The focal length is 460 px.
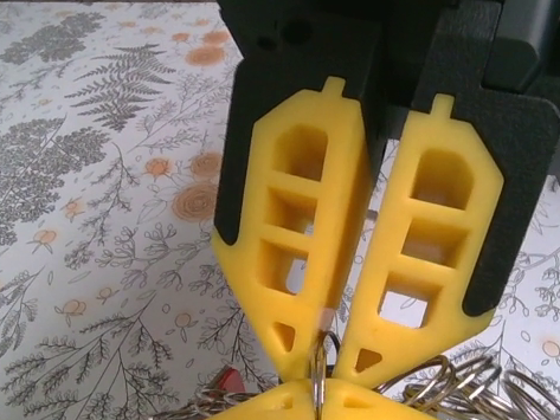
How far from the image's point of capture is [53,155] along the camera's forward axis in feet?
1.27

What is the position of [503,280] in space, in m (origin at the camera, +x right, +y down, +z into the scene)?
(0.041, 0.013, 0.081)

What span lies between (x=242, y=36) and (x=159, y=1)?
1.999 feet

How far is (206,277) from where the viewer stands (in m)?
0.29

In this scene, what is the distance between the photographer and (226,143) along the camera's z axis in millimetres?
97

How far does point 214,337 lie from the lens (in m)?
0.26

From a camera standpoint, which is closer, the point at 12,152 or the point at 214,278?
the point at 214,278

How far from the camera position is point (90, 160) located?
37.8 centimetres

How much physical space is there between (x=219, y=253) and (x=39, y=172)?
1.072ft

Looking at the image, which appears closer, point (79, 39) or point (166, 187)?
point (166, 187)

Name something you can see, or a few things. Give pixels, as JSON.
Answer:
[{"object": "thin silver keyring", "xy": [317, 372]}]

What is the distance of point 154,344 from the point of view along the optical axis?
256mm

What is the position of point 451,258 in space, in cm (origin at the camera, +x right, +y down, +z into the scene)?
(3.5, 1.0, 9.0)

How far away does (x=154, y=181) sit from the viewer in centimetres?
35.4

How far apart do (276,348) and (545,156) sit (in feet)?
0.21

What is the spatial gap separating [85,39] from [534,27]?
55.0cm

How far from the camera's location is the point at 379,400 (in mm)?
77
